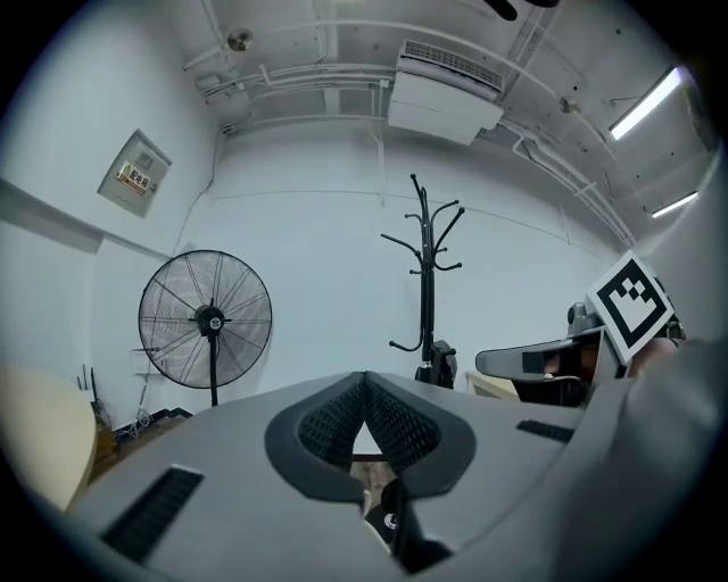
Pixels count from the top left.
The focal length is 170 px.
point (349, 147) depth from viewpoint - 1.6 metres.
point (339, 160) depth from viewpoint - 1.6 metres.
point (311, 184) depth from viewpoint - 1.5 metres.
point (381, 219) depth from viewpoint - 1.5 metres.
point (422, 302) depth from viewpoint - 0.7 metres.
point (468, 347) depth from viewpoint - 1.3 metres.
depth at point (259, 365) - 1.1 metres.
d(point (349, 147), point (422, 302)) - 1.9 metres.
